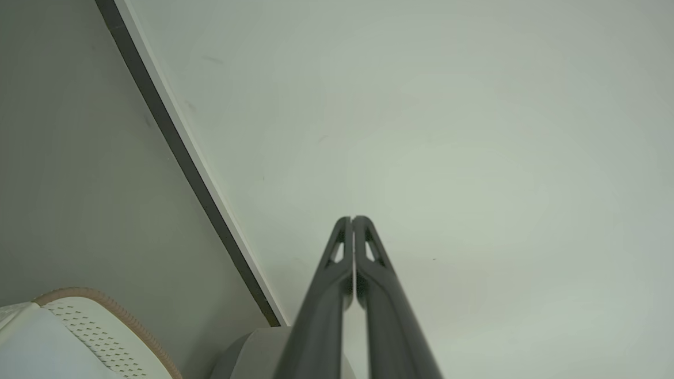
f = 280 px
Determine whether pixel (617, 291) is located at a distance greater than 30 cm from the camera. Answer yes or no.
yes
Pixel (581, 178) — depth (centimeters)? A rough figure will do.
61 cm
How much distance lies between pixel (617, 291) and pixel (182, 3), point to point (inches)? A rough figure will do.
52 in
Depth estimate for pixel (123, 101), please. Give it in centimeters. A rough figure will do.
60 cm
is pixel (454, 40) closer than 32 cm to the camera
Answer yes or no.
no
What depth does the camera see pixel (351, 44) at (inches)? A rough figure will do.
22 in
